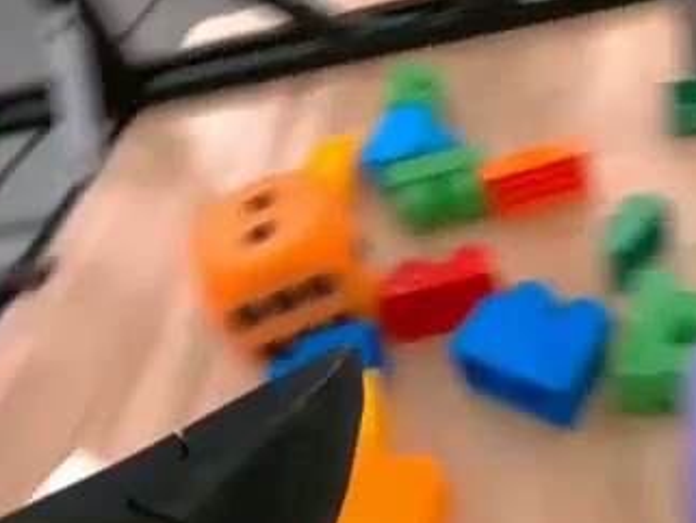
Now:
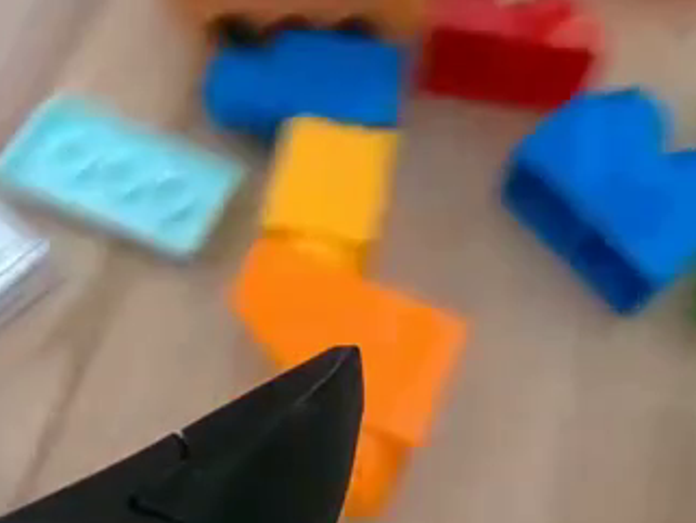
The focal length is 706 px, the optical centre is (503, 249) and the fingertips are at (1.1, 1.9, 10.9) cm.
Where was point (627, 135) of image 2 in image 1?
[521, 311]
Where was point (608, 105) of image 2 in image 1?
[504, 298]
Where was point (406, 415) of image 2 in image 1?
out of view
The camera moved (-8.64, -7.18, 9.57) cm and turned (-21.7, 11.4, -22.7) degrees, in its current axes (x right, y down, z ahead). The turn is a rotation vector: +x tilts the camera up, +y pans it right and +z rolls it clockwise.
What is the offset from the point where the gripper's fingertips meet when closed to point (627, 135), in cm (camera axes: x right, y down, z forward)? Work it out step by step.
In image 1: (521, 311)
Lens distortion: small
Corrected for the turn = (521, 311) rotated by (21.7, -11.4, 22.7) degrees = (407, 16)
Disparity in x = 407 - 627 = -220 px
Pixels from centre = 407 - 503 = -96 px
Depth = (focal length · move right - pixels from centre · move ahead) / disparity = (706 · (-8.64) - (-96) · 9.57) / (-220) = (-6099.84 - (-918.72)) / (-220) = -5181.12 / (-220) = 23.6 cm
Right of the camera = (x - centre x) · depth / focal length = (627 - 503) · 23.6 / 706 = 4.1 cm
Down from the camera = (y - centre y) · depth / focal length = (135 - 249) · 23.6 / 706 = -3.8 cm
From the fingertips = (right, down, depth) - fingertips = (4.1, -3.8, 23.6) - (1.1, 1.9, 10.9) = (3.0, -5.7, 12.7) cm
Would closing now pinch that exact spot? no
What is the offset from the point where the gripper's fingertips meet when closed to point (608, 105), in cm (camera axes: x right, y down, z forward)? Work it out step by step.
In image 1: (504, 298)
Lens distortion: small
Corrected for the turn = (504, 298) rotated by (21.7, -11.4, 22.7) degrees = (395, -5)
Disparity in x = 395 - 608 = -213 px
Pixels from centre = 395 - 503 = -108 px
Depth = (focal length · move right - pixels from centre · move ahead) / disparity = (706 · (-8.64) - (-108) · 9.57) / (-213) = (-6099.84 - (-1033.56)) / (-213) = -5066.28 / (-213) = 23.8 cm
Right of the camera = (x - centre x) · depth / focal length = (608 - 503) · 23.8 / 706 = 3.5 cm
Down from the camera = (y - centre y) · depth / focal length = (105 - 249) · 23.8 / 706 = -4.9 cm
From the fingertips = (right, down, depth) - fingertips = (3.5, -4.9, 23.8) - (1.1, 1.9, 10.9) = (2.4, -6.8, 12.9) cm
Would closing now pinch that exact spot? no
